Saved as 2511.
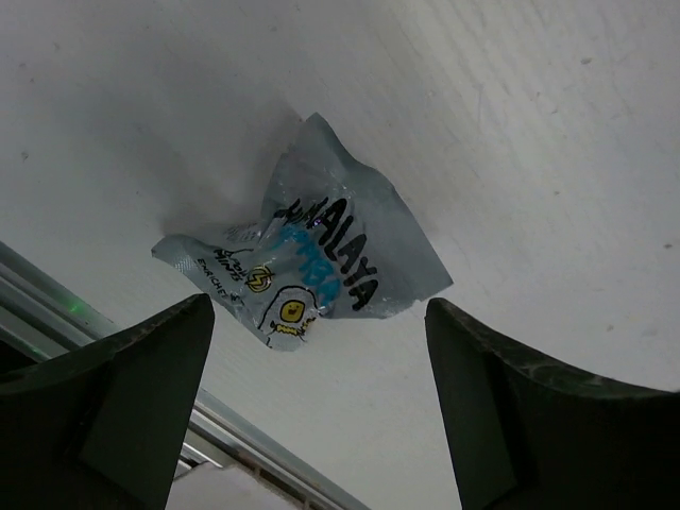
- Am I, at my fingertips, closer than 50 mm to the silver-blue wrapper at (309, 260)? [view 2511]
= yes
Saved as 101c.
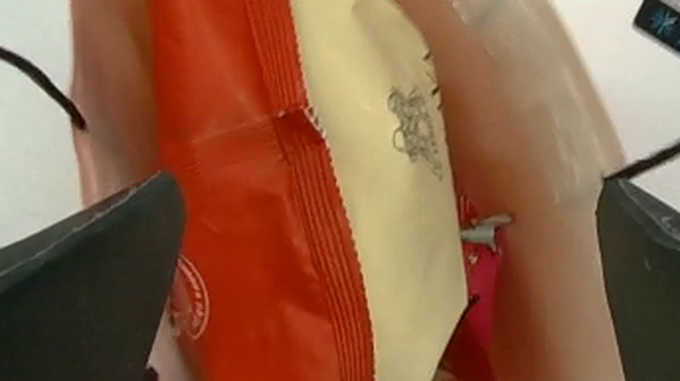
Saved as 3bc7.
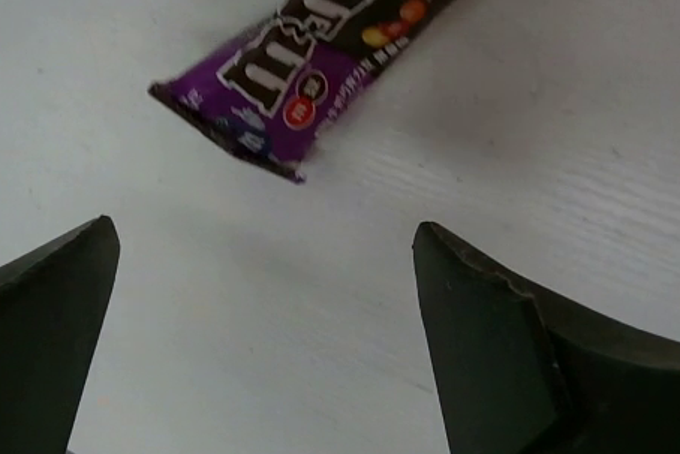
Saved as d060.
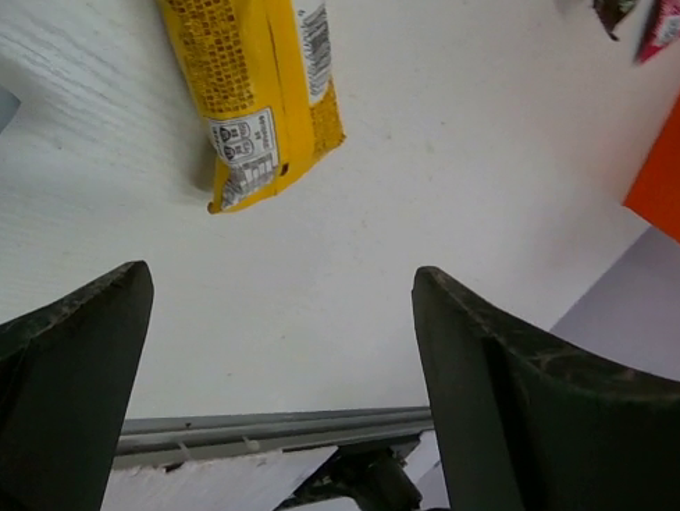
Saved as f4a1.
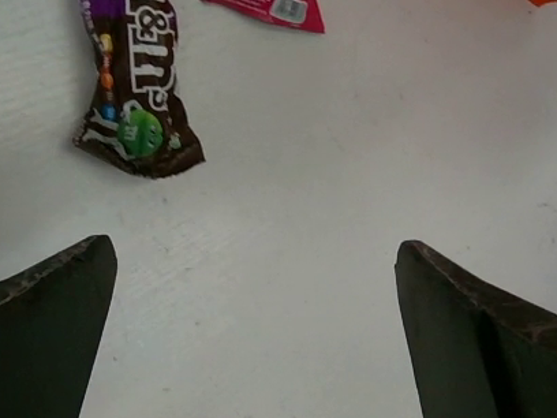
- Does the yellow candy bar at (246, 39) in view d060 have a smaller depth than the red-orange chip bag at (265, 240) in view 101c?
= yes
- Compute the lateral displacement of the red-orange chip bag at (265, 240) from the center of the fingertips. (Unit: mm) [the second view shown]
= left 35
